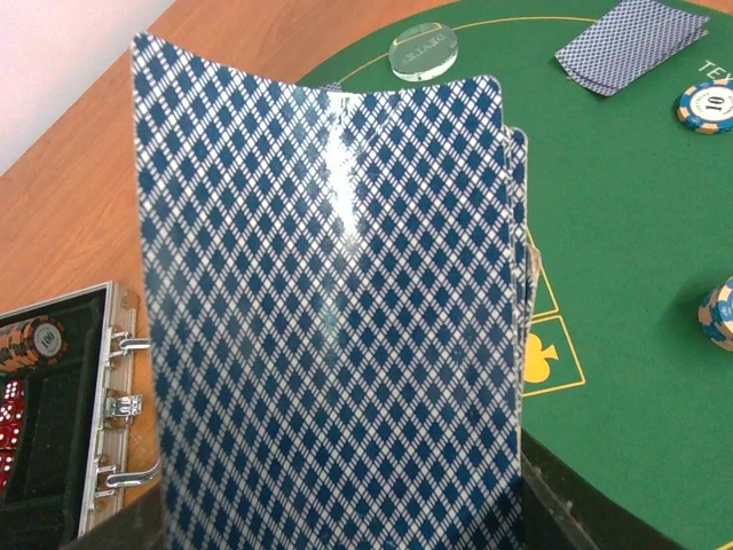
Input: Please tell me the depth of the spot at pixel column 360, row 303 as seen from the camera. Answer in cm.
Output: 6.6
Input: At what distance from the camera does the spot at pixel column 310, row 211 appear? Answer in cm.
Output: 6.6
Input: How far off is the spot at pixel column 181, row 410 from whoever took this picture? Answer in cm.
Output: 6.0
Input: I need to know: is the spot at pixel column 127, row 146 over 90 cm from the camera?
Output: no
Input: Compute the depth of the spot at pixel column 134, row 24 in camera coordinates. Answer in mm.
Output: 558
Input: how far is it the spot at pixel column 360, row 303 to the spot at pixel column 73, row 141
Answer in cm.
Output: 57.1
